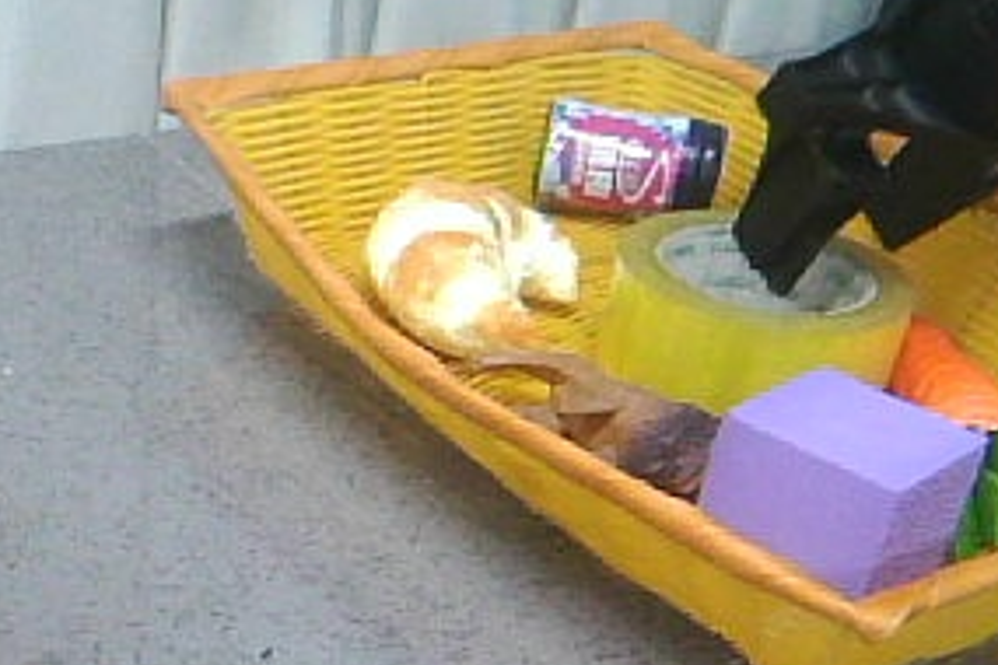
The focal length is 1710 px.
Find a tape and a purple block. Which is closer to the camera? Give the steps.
Tape: pixel (698, 330), depth ≈ 61.5 cm
Purple block: pixel (852, 481), depth ≈ 49.8 cm
Depths: 49.8 < 61.5
Answer: purple block
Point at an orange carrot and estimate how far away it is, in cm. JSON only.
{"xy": [940, 376], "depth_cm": 62.5}
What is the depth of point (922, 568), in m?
0.532
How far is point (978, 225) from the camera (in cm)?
69.7
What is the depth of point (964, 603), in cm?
48.0
